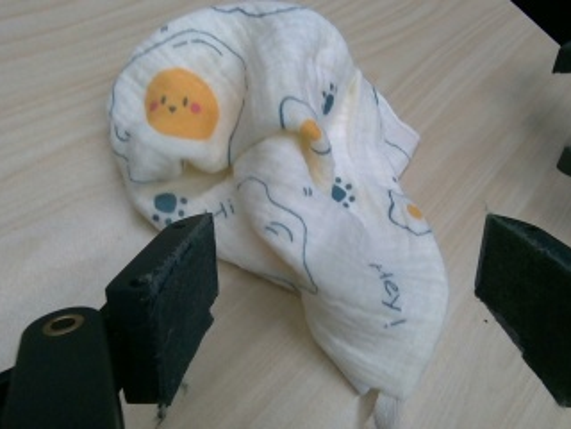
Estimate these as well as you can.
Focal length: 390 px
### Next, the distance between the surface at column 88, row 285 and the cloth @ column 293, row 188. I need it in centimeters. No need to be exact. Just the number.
9

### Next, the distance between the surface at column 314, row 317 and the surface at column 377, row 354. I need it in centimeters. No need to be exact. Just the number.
3

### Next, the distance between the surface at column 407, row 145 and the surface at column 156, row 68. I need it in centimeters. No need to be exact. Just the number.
14

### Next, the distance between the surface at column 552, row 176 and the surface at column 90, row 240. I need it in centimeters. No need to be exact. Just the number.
29

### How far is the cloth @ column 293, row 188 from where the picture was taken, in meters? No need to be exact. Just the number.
0.15

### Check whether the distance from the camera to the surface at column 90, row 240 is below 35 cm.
yes

